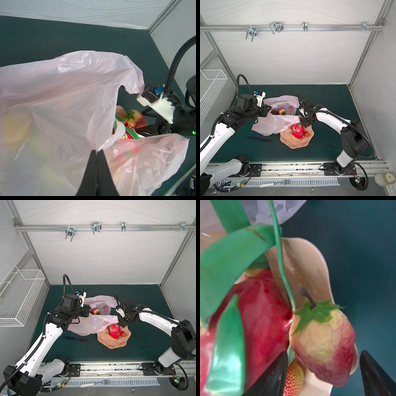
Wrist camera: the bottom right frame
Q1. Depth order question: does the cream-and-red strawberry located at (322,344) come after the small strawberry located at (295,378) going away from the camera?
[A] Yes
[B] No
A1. [B] No

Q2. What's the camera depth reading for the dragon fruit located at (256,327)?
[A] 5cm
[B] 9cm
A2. [B] 9cm

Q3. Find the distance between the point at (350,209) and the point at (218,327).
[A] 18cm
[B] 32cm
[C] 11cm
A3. [A] 18cm

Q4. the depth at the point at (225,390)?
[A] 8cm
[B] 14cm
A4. [A] 8cm

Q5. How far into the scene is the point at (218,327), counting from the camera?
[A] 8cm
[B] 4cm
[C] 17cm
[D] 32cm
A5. [A] 8cm

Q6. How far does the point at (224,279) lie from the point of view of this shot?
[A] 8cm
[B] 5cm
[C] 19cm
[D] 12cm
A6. [A] 8cm

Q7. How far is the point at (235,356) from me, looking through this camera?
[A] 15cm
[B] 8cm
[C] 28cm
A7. [B] 8cm

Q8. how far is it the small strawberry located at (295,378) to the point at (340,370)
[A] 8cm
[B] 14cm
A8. [A] 8cm

